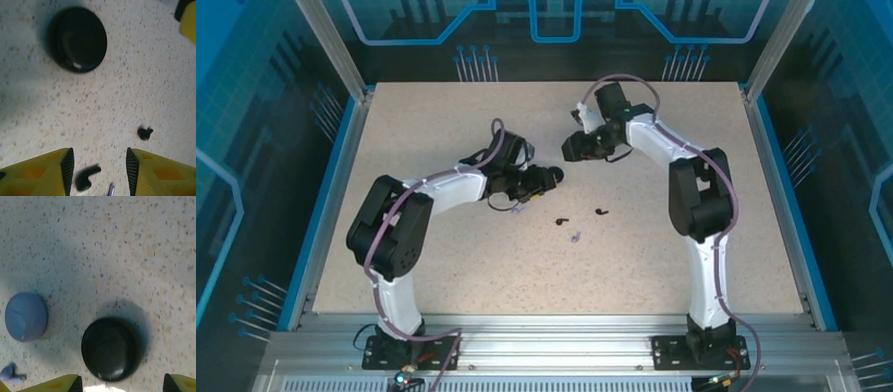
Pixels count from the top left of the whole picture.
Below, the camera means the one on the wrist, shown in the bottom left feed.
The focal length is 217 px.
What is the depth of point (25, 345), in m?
0.23
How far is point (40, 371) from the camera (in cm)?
21.6
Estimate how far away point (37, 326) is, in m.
0.21
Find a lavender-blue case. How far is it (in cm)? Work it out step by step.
Location: (25, 316)
Opposite edges: (26, 292), (26, 340)
Size in pixels = 340 − 292 = 48 px
True size ≈ 4.6 cm
Depth = focal length × true size / size in pixels = 217 × 4.6 / 48 = 20.8 cm
